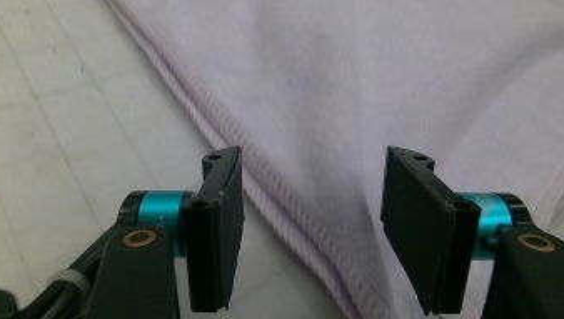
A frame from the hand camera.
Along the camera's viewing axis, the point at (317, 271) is 0.113 m out.
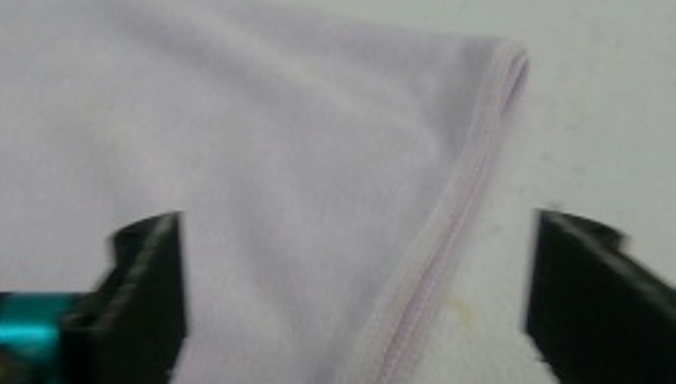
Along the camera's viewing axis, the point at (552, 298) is 0.092 m out.
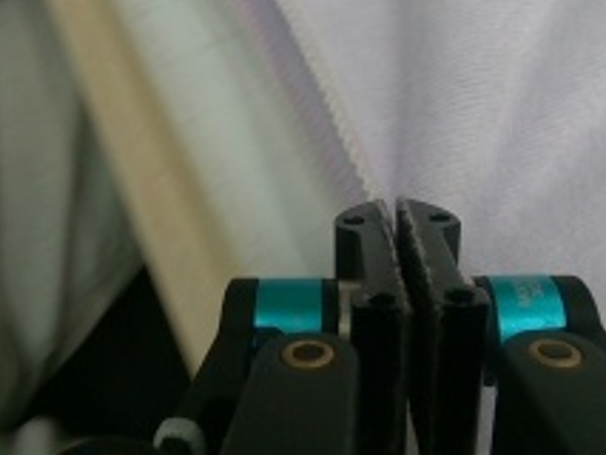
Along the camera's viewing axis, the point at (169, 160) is 0.150 m out.
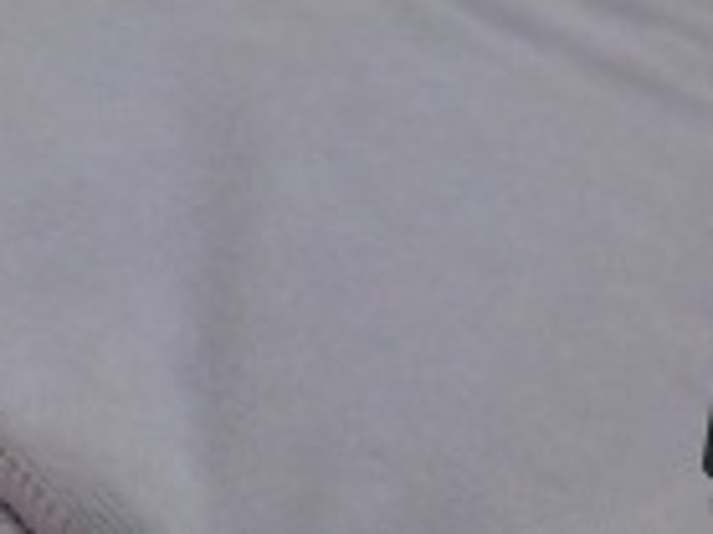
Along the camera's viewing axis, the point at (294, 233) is 0.226 m out.
